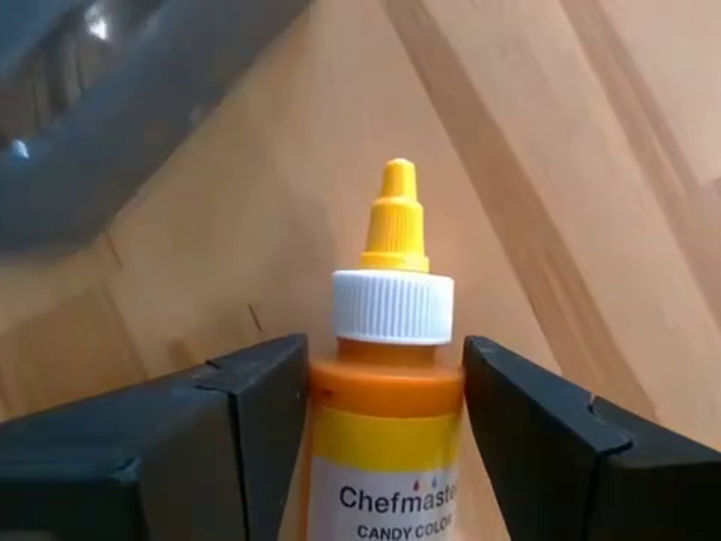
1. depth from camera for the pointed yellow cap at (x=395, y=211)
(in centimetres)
About 9.9 cm
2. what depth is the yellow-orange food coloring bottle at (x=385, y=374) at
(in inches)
About 3.6 in
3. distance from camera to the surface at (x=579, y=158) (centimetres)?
About 12.3 cm
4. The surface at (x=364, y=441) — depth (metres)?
About 0.091 m
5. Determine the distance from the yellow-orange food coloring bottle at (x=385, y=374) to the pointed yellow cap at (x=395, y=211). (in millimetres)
About 33 mm
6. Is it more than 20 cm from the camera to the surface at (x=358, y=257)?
Nope
